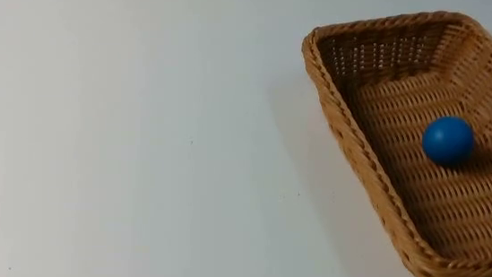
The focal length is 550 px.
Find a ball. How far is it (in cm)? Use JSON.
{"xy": [448, 140], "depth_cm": 50.1}
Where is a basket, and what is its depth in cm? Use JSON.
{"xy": [343, 122], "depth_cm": 48.7}
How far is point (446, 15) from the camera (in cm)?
58.1
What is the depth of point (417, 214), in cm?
49.1
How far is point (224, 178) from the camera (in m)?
0.520
